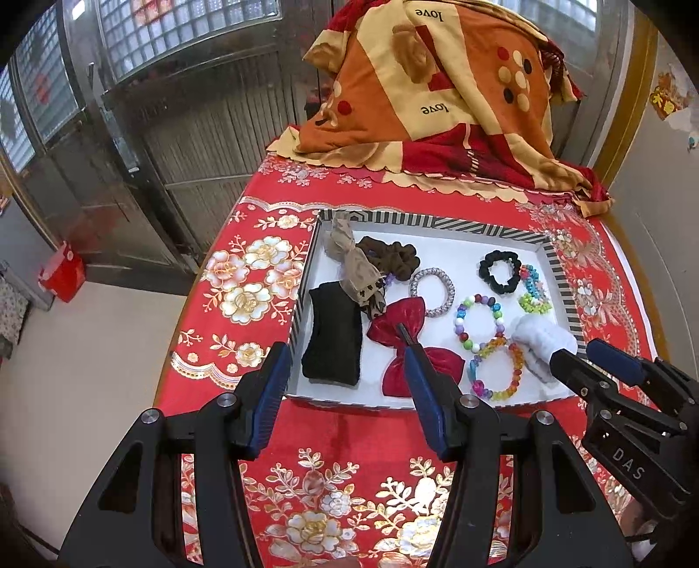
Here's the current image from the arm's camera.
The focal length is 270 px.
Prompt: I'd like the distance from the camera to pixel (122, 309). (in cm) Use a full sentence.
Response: The depth of pixel (122, 309) is 124.3cm.

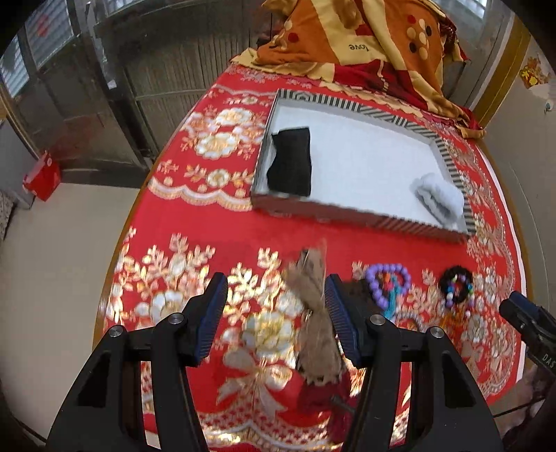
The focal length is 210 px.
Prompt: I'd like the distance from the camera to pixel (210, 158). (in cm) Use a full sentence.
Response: The depth of pixel (210, 158) is 28.4cm.

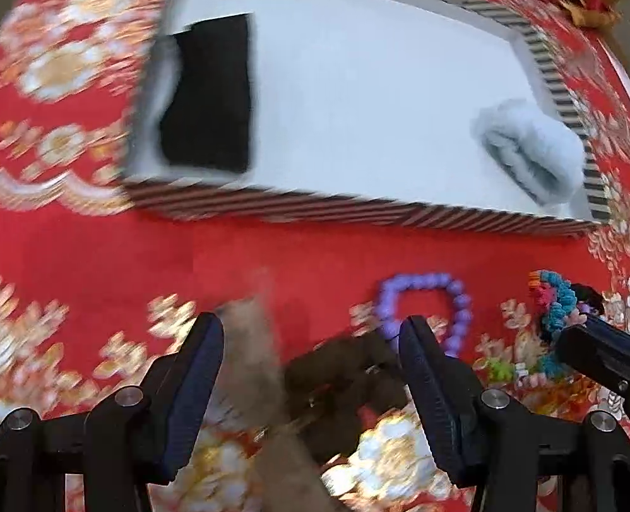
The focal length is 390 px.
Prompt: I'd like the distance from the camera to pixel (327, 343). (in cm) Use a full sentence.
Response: The depth of pixel (327, 343) is 18.2cm.

